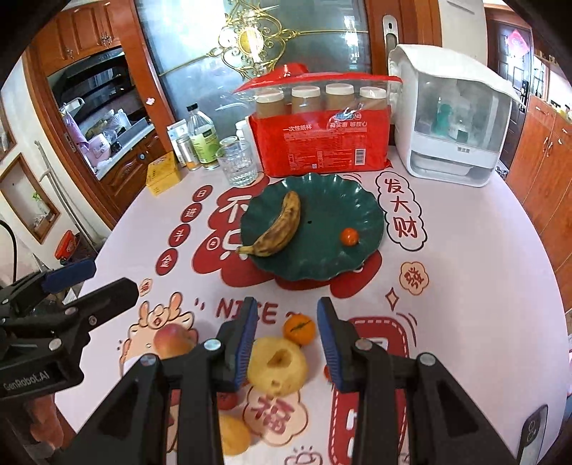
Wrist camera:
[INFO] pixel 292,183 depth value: 0.422 m
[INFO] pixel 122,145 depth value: 1.101 m
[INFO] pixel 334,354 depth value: 0.080 m
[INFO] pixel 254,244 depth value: 0.324 m
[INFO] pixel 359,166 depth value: 0.437 m
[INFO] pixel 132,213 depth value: 0.533 m
